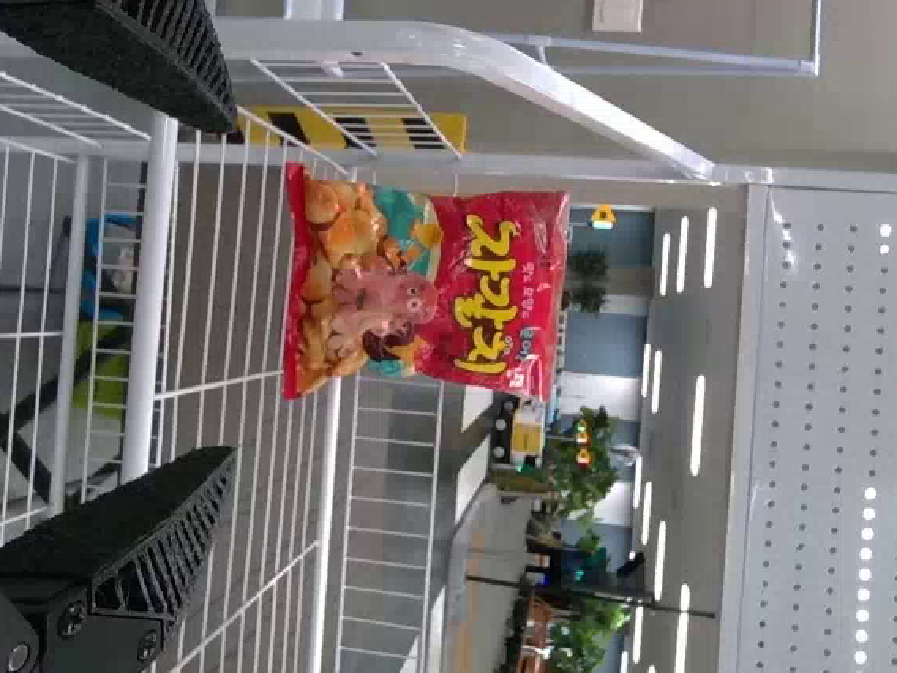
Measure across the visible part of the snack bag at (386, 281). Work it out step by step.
True size ≈ 21.3 cm
Opposite edges: (291, 280), (561, 284)
Apparent size = √((561 − 291)² + (284 − 280)²) = 270 px
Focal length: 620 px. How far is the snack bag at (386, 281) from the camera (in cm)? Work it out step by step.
Distance = focal length × true size / apparent size = 620 × 21.3 / 270 = 48.9 cm
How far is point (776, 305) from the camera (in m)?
0.499
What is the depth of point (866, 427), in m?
0.488
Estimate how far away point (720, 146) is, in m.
1.489
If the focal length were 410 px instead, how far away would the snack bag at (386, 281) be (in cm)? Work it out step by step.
Distance = focal length × true size / apparent size = 410 × 21.3 / 270 = 32.3 cm
